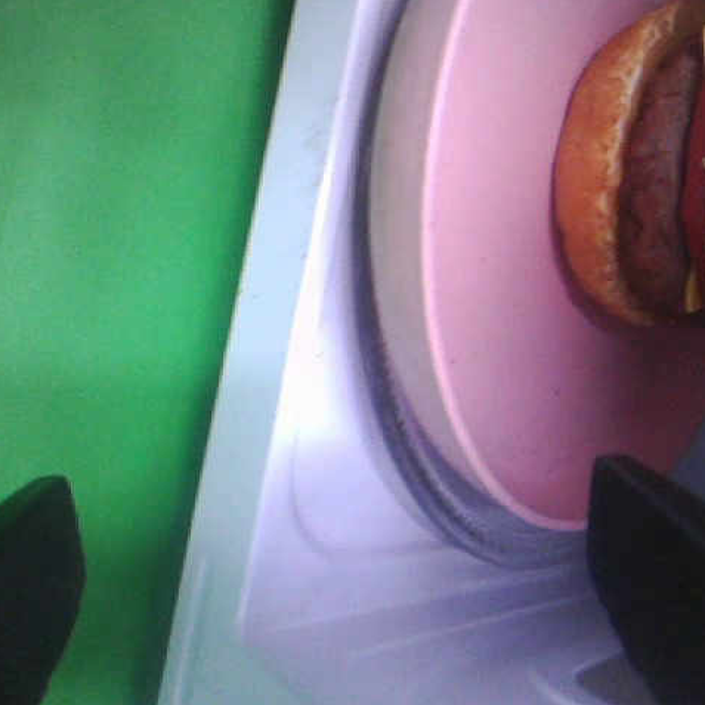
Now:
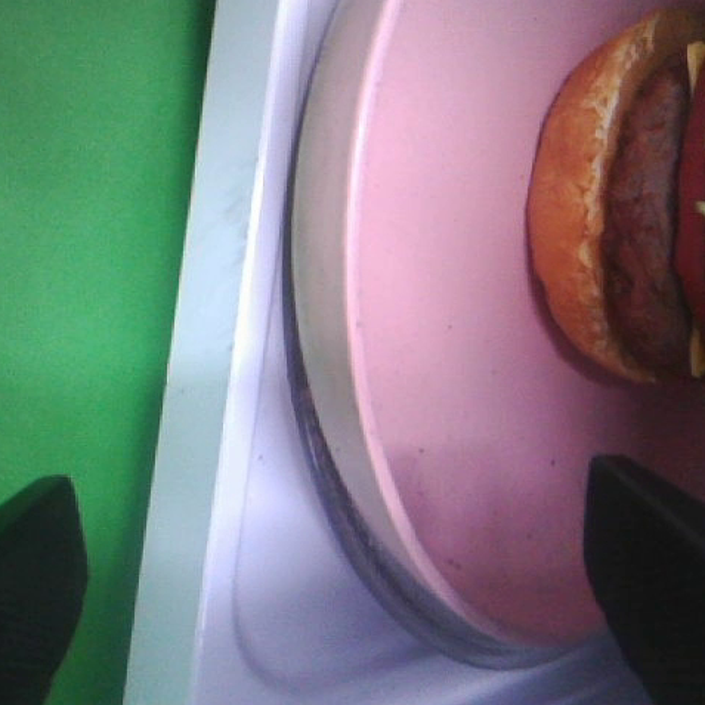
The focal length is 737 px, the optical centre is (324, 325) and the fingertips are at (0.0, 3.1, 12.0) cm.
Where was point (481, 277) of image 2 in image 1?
[511, 219]
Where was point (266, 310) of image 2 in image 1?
[336, 229]
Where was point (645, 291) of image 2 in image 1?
[652, 235]
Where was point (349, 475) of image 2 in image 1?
[404, 359]
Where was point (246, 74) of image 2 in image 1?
[329, 30]
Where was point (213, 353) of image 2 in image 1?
[287, 263]
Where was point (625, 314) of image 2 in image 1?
[634, 254]
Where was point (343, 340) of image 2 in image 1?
[417, 235]
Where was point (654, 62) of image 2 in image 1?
[673, 42]
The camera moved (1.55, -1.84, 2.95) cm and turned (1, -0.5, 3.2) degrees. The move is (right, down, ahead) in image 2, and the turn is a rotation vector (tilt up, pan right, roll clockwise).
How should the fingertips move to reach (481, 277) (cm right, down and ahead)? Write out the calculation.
Match in image 1: (511, 219)
Lens distortion: small
With the camera's turn undone = (511, 219) rotated by (-1, 0.5, -3.2) degrees = (512, 221)
Shift in y = 221 - 277 = -56 px
Pixels from centre = 221 - 325 = -104 px
Depth = (focal length × move down - pixels from centre × move ahead) / shift = (737 × (-1.84) - (-104) × 2.95) / (-56) = (-1356.08 - (-306.8)) / (-56) = -1049.28 / (-56) = 18.7 cm
Right of the camera = (x - centre x) × depth / focal length = (481 - 324) × 18.7 / 737 = 4.0 cm
Down from the camera = (y - centre y) × depth / focal length = (277 - 325) × 18.7 / 737 = -1.2 cm
From the fingertips = (right, down, depth) - fingertips = (4.0, -1.2, 18.7) - (0.0, 3.1, 12.0) = (4.0, -4.3, 6.7) cm
Between the fingers? no
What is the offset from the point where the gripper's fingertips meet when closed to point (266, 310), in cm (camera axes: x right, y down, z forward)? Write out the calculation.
Match in image 1: (336, 229)
Lens distortion: small
With the camera's turn undone = (336, 229) rotated by (-1, 0.5, -3.2) degrees = (337, 241)
Shift in x = 337 - 266 = 71 px
Pixels from centre = 337 - 324 = 13 px
Depth = (focal length × move right - pixels from centre × move ahead) / shift = (737 × 1.55 - 13 × 2.95) / 71 = (1142.35 - 38.35) / 71 = 1104 / 71 = 15.5 cm
Right of the camera = (x - centre x) × depth / focal length = (266 - 324) × 15.5 / 737 = -1.2 cm
Down from the camera = (y - centre y) × depth / focal length = (310 - 325) × 15.5 / 737 = -0.3 cm
From the fingertips = (right, down, depth) - fingertips = (-1.2, -0.3, 15.5) - (0.0, 3.1, 12.0) = (-1.2, -3.4, 3.5) cm
Between the fingers? no
